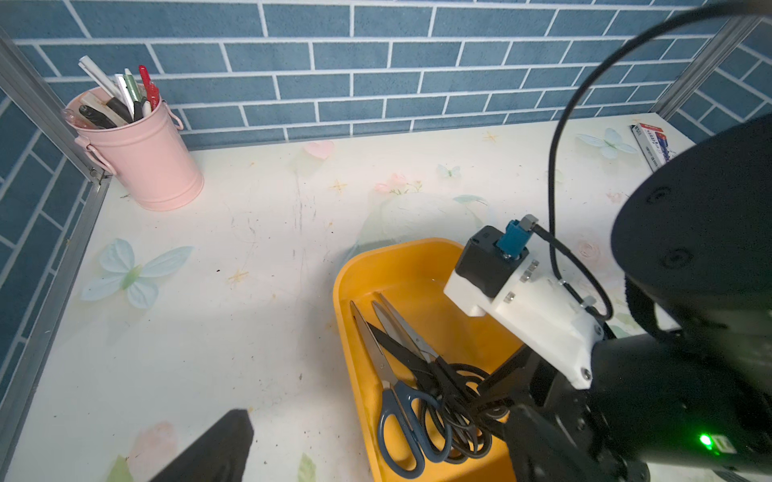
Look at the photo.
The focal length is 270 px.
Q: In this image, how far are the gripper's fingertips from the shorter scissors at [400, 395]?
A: ~181mm.
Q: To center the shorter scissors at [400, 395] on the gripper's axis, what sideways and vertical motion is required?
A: 22mm right and 139mm down.
